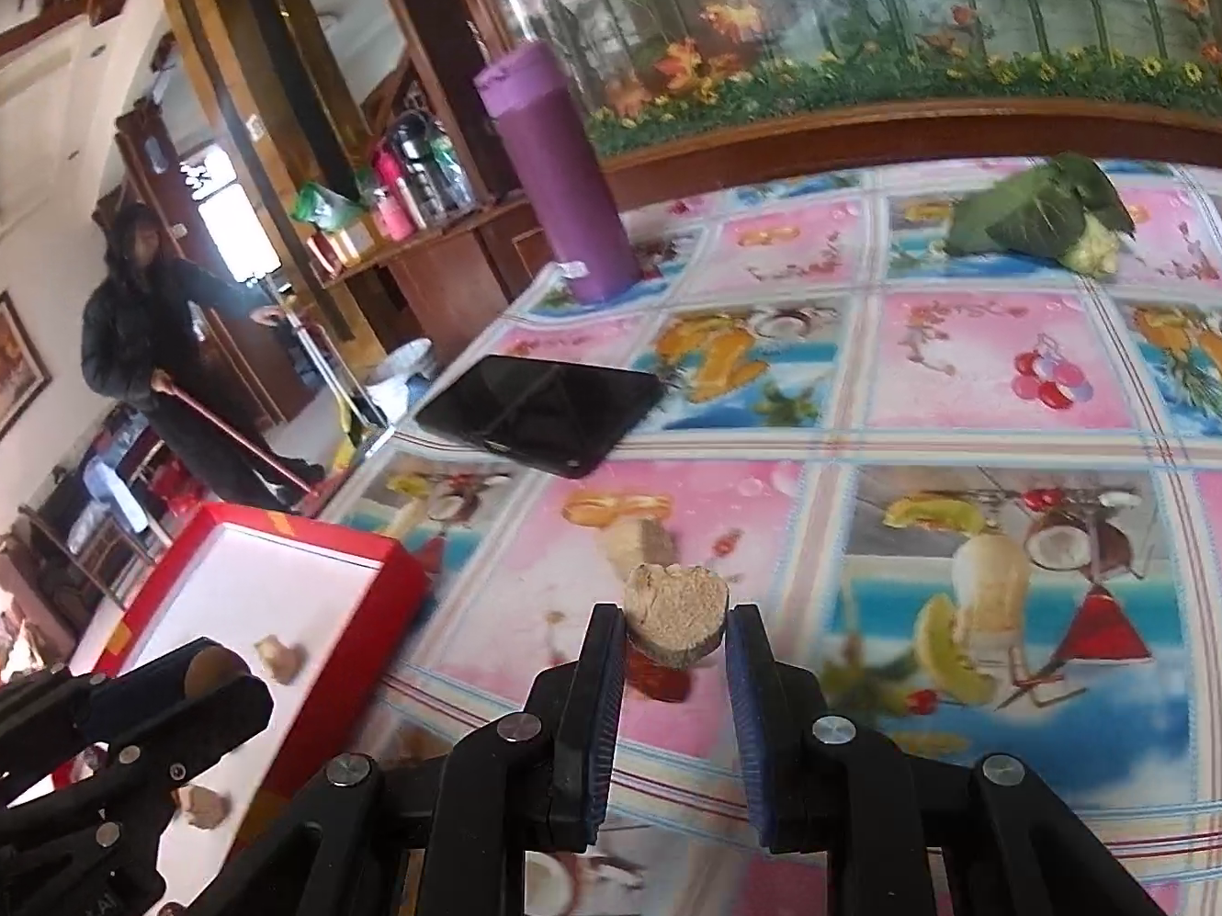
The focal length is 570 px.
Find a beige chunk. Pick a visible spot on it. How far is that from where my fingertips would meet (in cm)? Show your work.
Where the fingertips would meet: at (674, 631), depth ≈ 12.9 cm
Beige chunk: at (675, 606), depth ≈ 12.3 cm
Forward = object depth - fingertip depth = 12.3 - 12.9 = -0.6 cm
Right of the fingertips ≈ 0.0 cm
Down from the fingertips ≈ -0.8 cm
Distance = √(forward² + right² + down²) = √((-0.6)² + 0.0² + (-0.8)²) = 1.0 cm
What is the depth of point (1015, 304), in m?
0.264
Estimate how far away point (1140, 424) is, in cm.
17.6
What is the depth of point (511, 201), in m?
1.326
